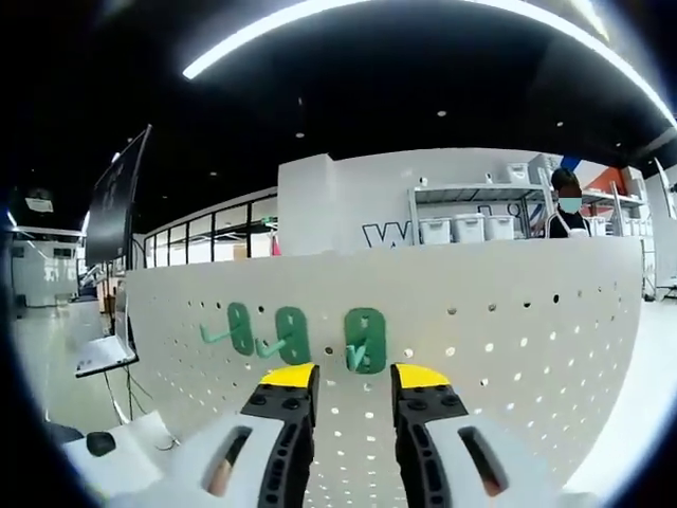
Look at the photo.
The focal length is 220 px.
distance from camera to the spot at (511, 144) (centimeters) = 217.1
the spot at (316, 170) to the spot at (179, 392) dist (centimeters) = 282.9
depth of the spot at (179, 392) (centimeters) = 20.3
distance from camera to the spot at (175, 330) (centimeters) = 19.3
the spot at (511, 144) → the spot at (374, 351) length (centimeters) = 340.6
the spot at (373, 308) camera range (centimeters) = 13.2
